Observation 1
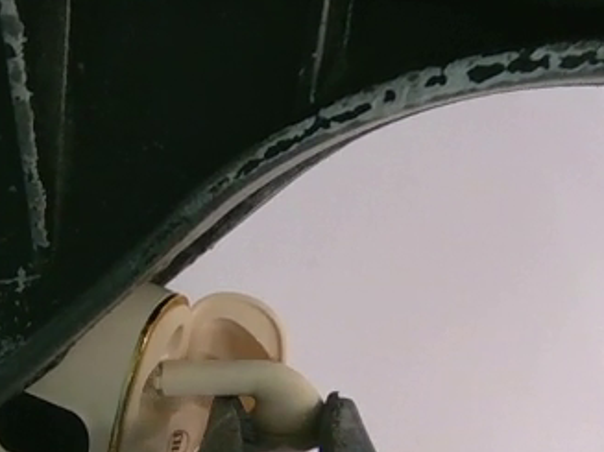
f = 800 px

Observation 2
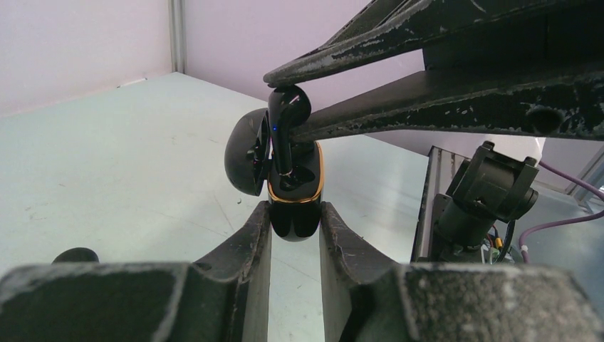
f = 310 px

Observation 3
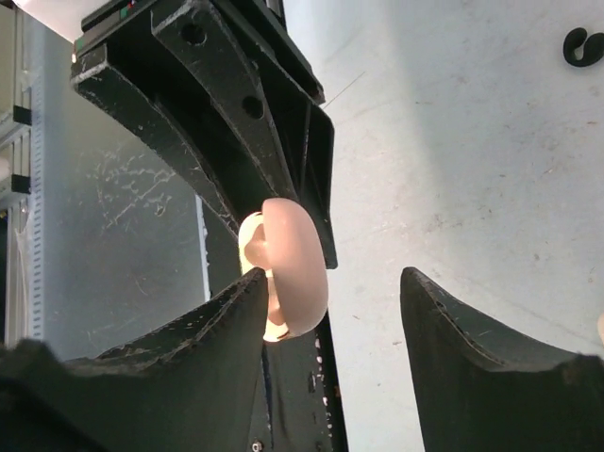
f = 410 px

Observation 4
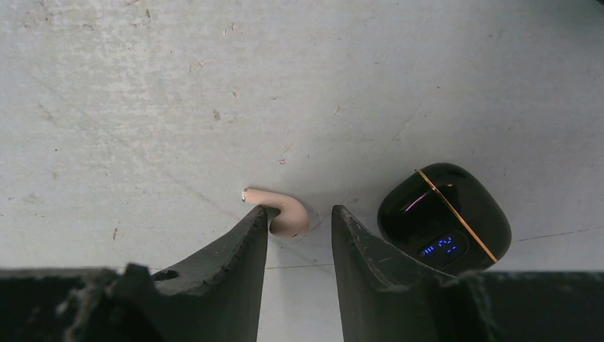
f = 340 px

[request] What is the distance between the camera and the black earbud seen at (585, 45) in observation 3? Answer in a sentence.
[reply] The depth is 245 millimeters.
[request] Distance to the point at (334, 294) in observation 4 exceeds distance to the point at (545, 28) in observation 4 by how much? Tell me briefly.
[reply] 42 millimeters farther.
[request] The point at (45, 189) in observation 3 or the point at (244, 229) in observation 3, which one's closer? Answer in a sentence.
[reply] The nearer one is the point at (244, 229) in observation 3.
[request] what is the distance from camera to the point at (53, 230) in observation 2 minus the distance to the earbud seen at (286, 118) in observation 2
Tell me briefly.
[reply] 248 millimeters farther.
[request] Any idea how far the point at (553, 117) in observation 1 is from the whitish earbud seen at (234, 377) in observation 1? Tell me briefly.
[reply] Roughly 745 millimeters.
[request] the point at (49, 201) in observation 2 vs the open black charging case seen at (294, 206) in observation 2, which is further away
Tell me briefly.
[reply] The point at (49, 201) in observation 2.
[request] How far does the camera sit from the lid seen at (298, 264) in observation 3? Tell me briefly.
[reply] 153 millimeters from the camera.
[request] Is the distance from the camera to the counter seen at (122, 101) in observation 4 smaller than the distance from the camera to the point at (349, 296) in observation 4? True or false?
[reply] False
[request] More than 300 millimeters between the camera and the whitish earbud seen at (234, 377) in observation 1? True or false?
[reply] False
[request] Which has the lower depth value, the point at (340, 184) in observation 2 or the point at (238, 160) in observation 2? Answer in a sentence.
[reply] I'd say the point at (238, 160) in observation 2.
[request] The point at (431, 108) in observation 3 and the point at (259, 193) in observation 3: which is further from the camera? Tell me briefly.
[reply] The point at (431, 108) in observation 3, I'd say.
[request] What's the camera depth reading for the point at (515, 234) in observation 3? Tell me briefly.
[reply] Roughly 265 millimeters.
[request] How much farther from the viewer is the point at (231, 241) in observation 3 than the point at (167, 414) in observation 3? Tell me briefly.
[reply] Roughly 346 millimeters farther from the camera.
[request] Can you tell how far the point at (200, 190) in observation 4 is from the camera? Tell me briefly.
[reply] Around 147 millimeters.
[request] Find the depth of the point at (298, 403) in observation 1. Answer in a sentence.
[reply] It's roughly 134 millimeters from the lens.
